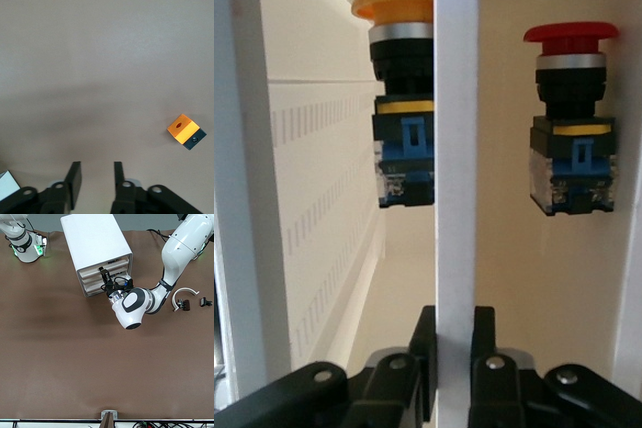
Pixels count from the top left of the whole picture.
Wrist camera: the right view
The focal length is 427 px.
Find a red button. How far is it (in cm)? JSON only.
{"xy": [571, 33], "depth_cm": 16.4}
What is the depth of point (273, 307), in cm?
14.0
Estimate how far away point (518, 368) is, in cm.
12.1
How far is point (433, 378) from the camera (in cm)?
13.3
